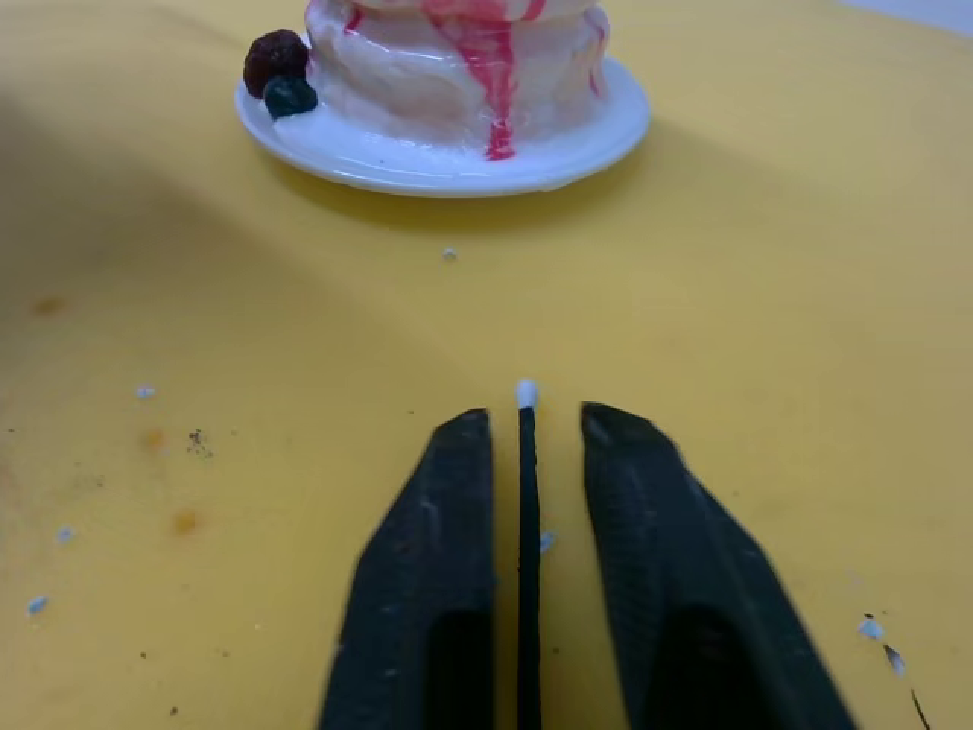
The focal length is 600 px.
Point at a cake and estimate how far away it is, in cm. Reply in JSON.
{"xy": [488, 76], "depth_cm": 14.4}
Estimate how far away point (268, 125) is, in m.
0.165
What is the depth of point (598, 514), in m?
0.085
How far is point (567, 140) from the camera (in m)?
0.160
